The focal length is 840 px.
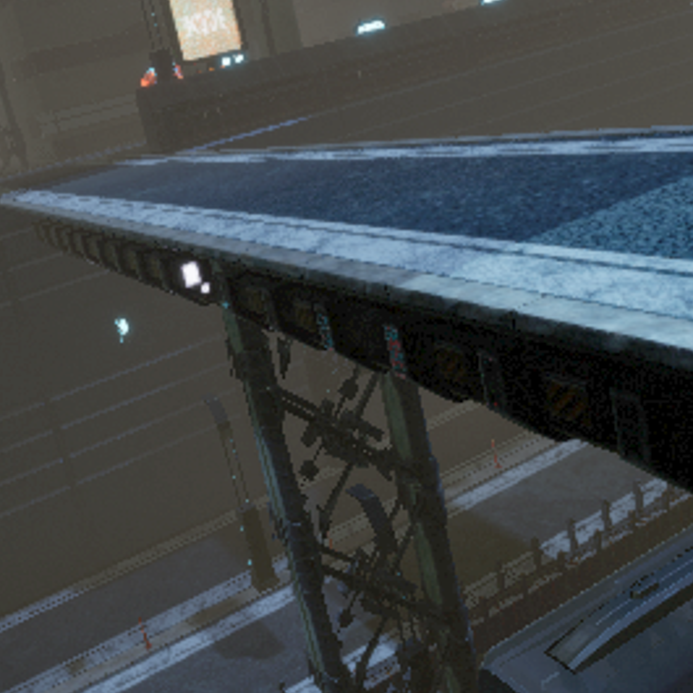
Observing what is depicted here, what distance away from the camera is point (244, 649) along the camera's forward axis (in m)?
21.7

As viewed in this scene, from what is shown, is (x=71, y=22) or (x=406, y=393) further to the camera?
(x=71, y=22)

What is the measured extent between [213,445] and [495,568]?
1021 cm

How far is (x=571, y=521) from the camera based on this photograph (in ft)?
73.3

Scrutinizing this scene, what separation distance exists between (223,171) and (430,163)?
18.9 feet

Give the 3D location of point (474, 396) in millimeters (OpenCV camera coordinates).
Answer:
(1131, 420, 7980)

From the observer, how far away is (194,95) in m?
25.4

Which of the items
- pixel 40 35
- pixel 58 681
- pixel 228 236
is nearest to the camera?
pixel 228 236

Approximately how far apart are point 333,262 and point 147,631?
19030 mm

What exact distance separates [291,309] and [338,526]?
56.6ft

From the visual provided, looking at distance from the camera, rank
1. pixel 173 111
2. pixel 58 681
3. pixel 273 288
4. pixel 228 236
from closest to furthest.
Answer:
pixel 228 236
pixel 273 288
pixel 58 681
pixel 173 111

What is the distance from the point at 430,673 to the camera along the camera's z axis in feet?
56.2

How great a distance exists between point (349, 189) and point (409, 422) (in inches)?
223

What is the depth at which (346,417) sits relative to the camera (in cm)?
1391

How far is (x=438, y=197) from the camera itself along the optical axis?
8629 mm

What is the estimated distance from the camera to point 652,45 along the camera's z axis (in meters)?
34.8

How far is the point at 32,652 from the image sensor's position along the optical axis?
23.0 meters

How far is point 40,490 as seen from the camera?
24.6m

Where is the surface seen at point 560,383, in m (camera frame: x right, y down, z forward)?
(1.55, 0.24, 6.53)

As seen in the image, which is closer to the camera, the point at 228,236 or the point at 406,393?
the point at 228,236

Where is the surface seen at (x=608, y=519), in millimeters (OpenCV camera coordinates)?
(6559, 4315, 23051)

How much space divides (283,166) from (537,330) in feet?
32.7
